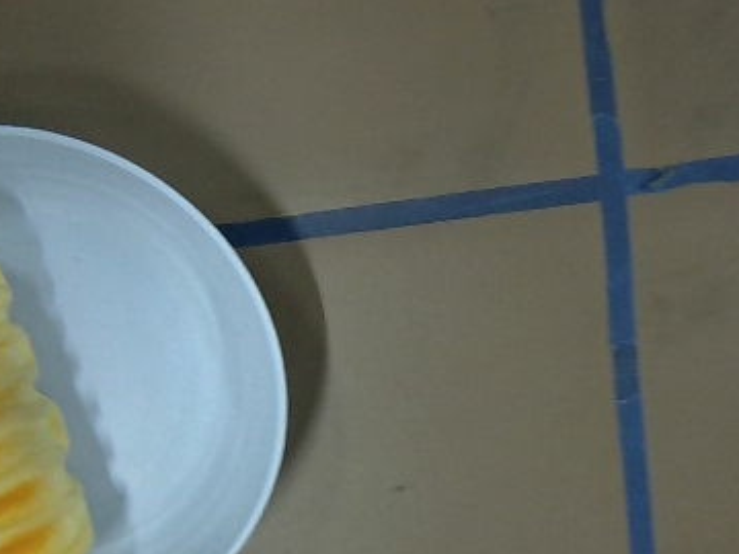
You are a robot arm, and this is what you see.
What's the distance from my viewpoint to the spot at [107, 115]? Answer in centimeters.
Approximately 36.0 centimeters.
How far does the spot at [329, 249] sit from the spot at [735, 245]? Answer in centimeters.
Just about 15.4 centimeters.
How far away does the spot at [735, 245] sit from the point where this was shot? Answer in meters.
Close to 0.353 meters.
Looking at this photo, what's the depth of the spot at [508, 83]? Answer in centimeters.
34.5 centimeters, roughly.
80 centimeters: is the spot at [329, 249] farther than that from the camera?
No
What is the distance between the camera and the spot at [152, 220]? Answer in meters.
I'd say 0.363 meters.
